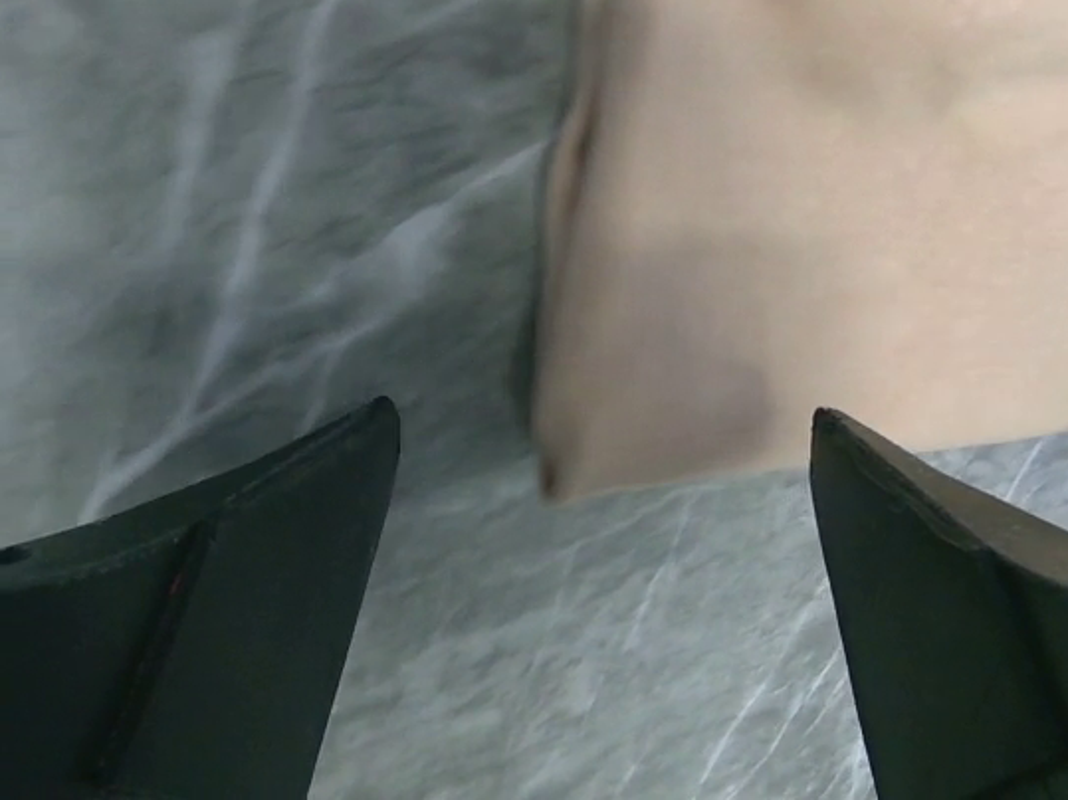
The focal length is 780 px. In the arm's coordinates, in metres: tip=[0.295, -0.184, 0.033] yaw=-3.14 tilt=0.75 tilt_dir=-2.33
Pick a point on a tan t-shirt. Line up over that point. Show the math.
Tan t-shirt: at (870, 147)
Spot straight below the gripper: (555, 387)
Error right in the picture ~ 0.074 m
Error up in the picture ~ 0.047 m
Picture right, in the arm's axes = (cos(yaw), sin(yaw)) = (cos(-3.14), sin(-3.14)) = (-1.000, -0.002)
Picture up, in the arm's axes = (-sin(yaw), cos(yaw)) = (0.002, -1.000)
Move = error right * picture right + error up * picture up = 0.074 * (-1.000, -0.002) + 0.047 * (0.002, -1.000) = (-0.074, -0.047) m
Target = tip + move = (0.295, -0.184) + (-0.074, -0.047) = (0.221, -0.231) m
Distance to move = sqrt((-0.074)**2 + (-0.047)**2) = 0.088 m
Lined up already (within 0.02 m)? 0.088 >= 0.02, so no
